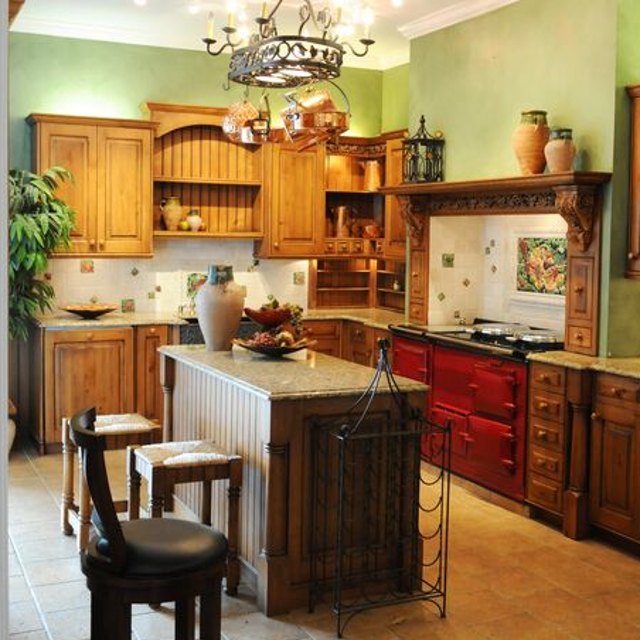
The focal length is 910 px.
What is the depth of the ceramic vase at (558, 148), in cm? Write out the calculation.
Opposite edges: (559, 127), (559, 174)
Real size ≈ 27.0 cm
Apparent size = 174 - 127 = 47 px
Distance = focal length · real size / apparent size = 910 · 27.0 / 47 = 522.8 cm
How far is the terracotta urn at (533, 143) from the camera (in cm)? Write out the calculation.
Opposite edges: (530, 109), (530, 176)
Real size ≈ 39.7 cm
Apparent size = 176 - 109 = 67 px
Distance = focal length · real size / apparent size = 910 · 39.7 / 67 = 539.2 cm
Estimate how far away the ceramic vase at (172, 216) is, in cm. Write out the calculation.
Opposite edges: (172, 197), (172, 231)
Real size ≈ 28.3 cm
Apparent size = 231 - 197 = 34 px
Distance = focal length · real size / apparent size = 910 · 28.3 / 34 = 757.4 cm
